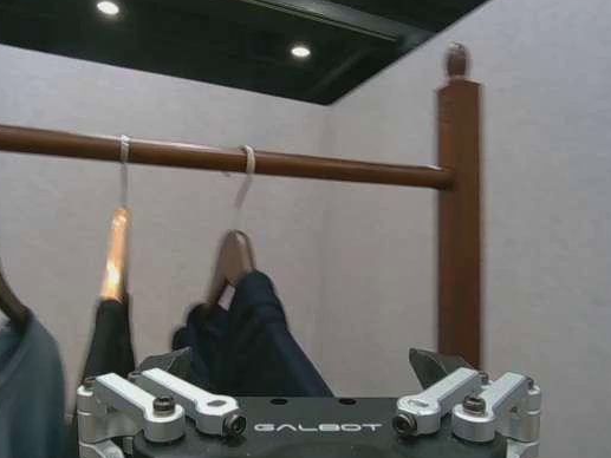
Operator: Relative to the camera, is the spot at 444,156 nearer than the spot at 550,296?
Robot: Yep.
